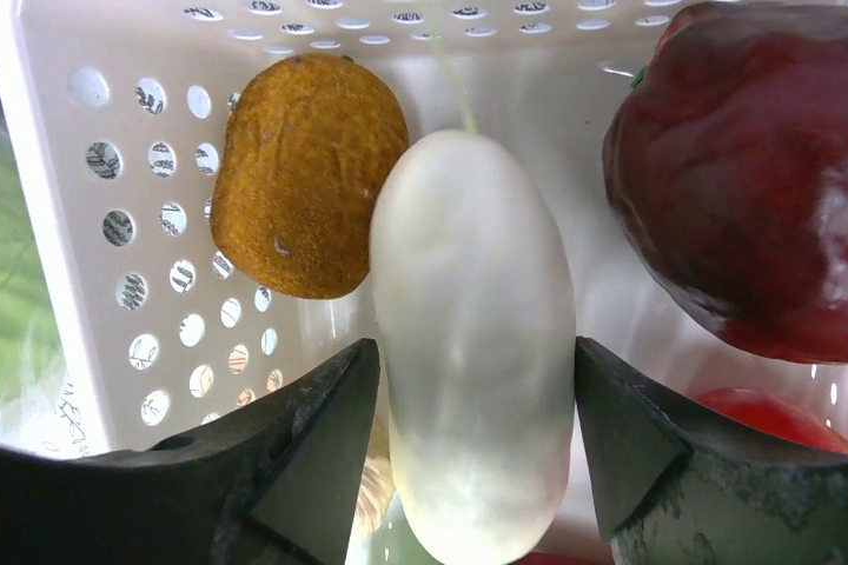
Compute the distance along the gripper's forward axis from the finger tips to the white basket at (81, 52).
I'd say 2.1 cm.
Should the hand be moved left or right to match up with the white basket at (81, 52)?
It's left for the white basket at (81, 52).
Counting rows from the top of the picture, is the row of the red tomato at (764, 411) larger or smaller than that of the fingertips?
The row number is larger for the red tomato at (764, 411).
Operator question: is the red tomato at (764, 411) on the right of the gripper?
yep
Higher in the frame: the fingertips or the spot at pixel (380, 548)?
The fingertips are higher in the frame.
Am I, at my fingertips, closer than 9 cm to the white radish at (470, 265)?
yep
